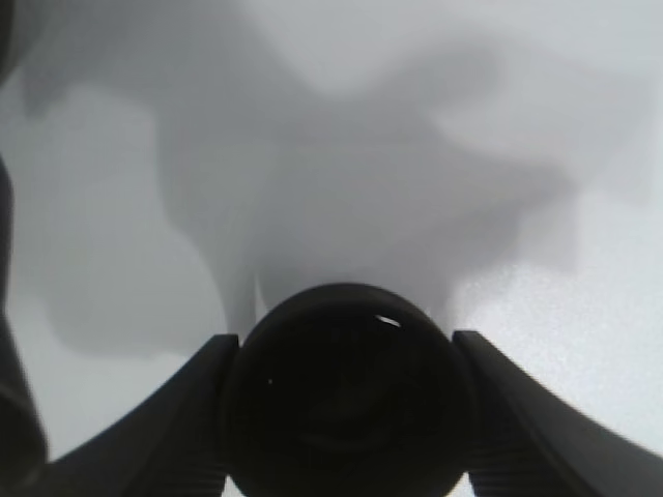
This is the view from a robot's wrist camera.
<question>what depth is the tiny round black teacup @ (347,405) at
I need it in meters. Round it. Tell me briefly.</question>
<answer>I'd estimate 0.13 m.</answer>
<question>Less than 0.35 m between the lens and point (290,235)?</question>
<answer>Yes.</answer>
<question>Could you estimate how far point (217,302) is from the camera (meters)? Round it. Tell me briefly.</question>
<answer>Close to 0.15 m.</answer>
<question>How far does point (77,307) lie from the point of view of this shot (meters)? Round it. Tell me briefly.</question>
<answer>Looks like 0.16 m.</answer>
